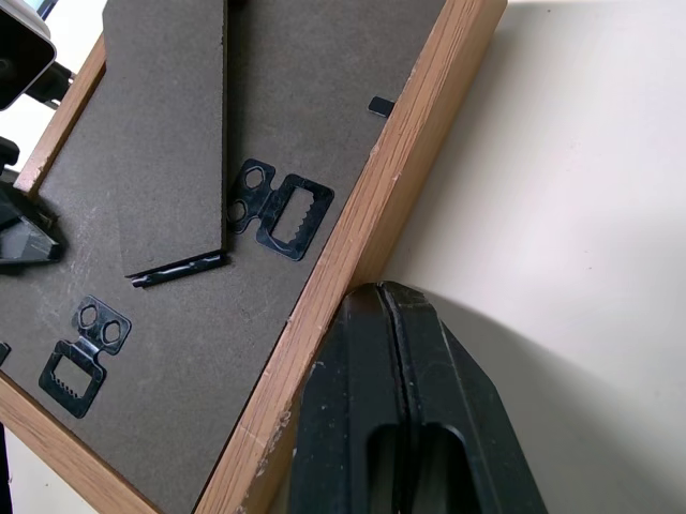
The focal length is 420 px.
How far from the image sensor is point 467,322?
0.336 feet

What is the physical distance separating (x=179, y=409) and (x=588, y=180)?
11.2 centimetres

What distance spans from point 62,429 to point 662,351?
0.137m

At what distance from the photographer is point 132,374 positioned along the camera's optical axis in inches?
4.10

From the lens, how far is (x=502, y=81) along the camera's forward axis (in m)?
0.119

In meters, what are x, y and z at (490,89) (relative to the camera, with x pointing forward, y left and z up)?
(0.120, -0.043, 0.047)

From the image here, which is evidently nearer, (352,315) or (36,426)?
(352,315)

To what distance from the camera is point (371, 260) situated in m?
0.093

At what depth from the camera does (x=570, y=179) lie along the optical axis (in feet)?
0.342

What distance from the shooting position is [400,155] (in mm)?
92

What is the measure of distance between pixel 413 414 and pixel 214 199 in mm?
73

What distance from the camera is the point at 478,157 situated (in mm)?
115

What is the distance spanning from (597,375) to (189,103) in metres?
0.122

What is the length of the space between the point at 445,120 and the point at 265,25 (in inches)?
2.28

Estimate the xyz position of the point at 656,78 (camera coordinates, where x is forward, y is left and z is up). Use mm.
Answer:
(104, -79, 44)

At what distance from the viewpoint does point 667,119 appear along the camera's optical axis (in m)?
0.100

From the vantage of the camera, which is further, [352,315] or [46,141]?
[46,141]

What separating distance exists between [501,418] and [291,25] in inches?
4.28

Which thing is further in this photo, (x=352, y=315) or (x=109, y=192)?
(x=109, y=192)

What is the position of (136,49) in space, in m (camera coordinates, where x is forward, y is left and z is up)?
(0.127, 0.061, 0.062)

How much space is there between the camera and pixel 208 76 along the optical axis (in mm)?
117
